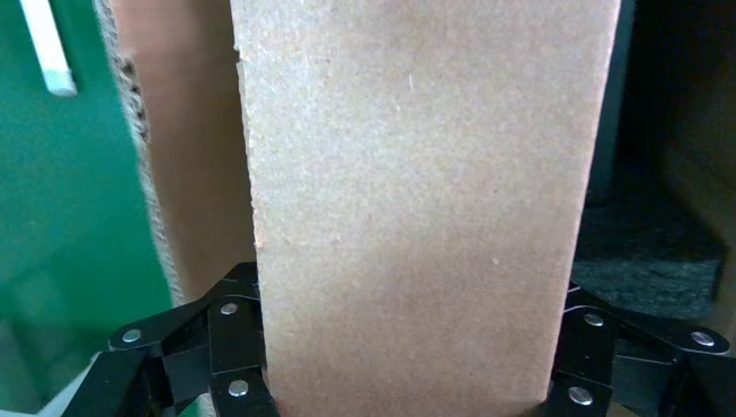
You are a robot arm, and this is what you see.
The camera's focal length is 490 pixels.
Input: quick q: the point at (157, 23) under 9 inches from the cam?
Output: Yes.
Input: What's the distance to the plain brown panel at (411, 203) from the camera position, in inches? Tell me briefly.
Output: Roughly 3.4 inches from the viewpoint.
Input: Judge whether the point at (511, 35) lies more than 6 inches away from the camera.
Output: No.
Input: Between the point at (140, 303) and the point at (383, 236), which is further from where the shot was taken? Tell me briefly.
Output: The point at (140, 303) is the more distant one.
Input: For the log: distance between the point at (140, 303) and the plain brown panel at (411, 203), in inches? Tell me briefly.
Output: Approximately 45.9 inches.
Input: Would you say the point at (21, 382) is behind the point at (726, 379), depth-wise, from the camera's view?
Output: Yes.
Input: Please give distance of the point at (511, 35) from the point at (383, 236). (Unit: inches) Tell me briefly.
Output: Straight line: 1.5 inches.
